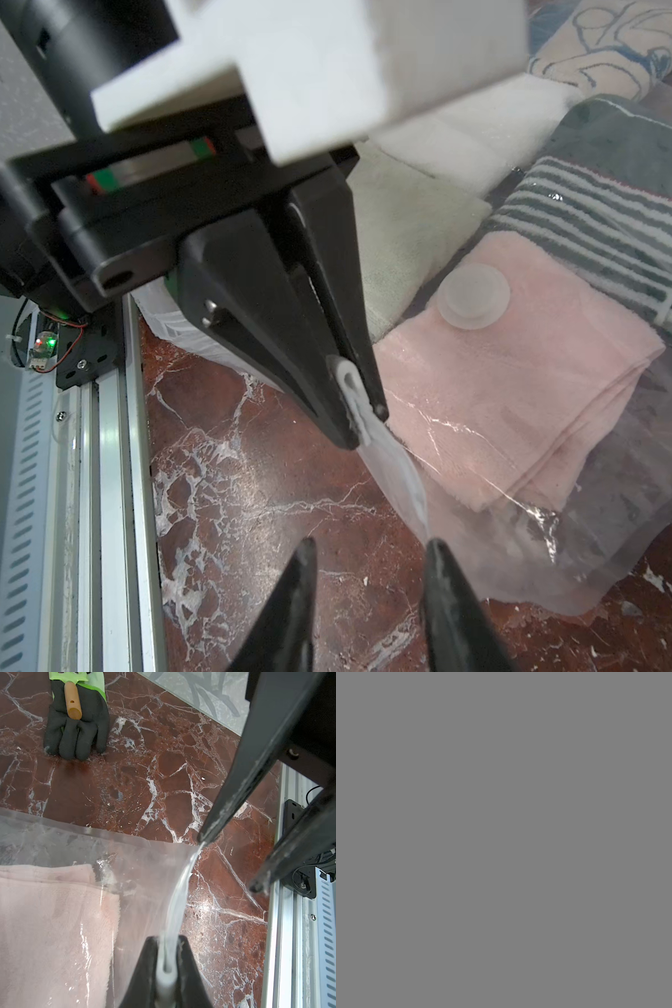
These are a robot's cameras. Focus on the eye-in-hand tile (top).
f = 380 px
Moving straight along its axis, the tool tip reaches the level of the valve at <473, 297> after 213 mm.
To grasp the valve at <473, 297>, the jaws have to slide right.
